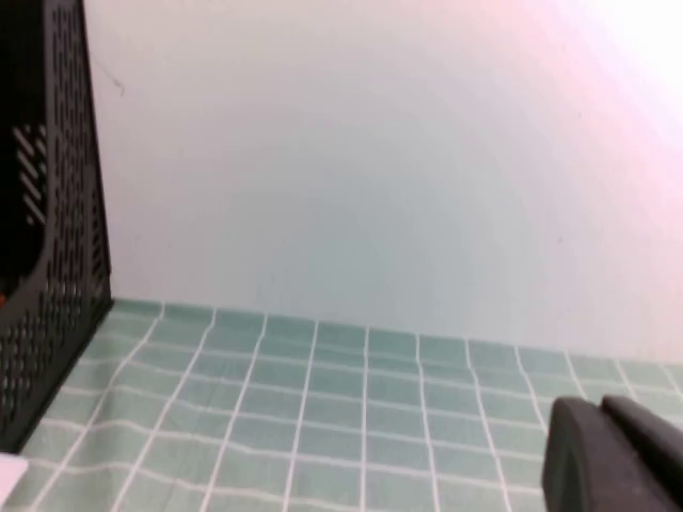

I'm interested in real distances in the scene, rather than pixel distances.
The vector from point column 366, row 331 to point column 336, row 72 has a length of 239 millimeters.
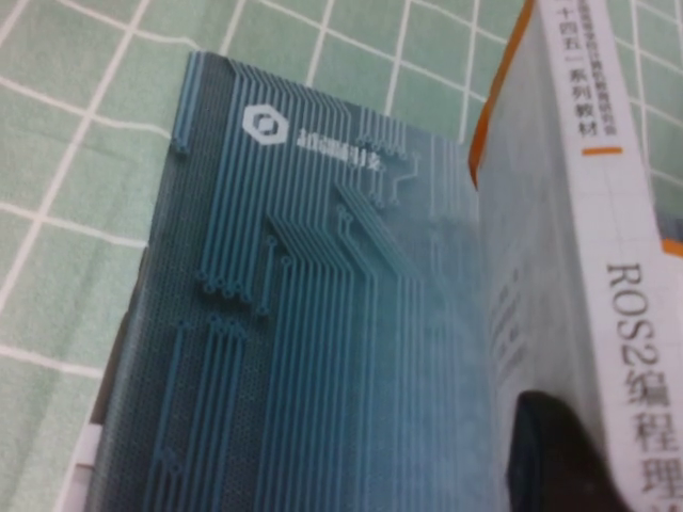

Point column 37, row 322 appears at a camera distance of 223 millimeters.
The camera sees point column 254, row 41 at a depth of 311 millimeters.
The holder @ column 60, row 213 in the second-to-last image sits 452 millimeters from the camera.
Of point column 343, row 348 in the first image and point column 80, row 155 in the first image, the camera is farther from point column 343, row 348 in the first image.
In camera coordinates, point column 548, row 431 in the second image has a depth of 96 millimeters.
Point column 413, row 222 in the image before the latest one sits 560 millimeters from the camera.
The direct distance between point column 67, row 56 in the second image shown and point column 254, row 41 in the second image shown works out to 86 millimeters.
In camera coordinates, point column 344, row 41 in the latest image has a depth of 331 millimeters.
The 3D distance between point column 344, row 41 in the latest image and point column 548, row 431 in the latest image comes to 275 millimeters.
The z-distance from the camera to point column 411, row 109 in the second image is 328 millimeters.
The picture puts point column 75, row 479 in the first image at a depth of 388 millimeters.
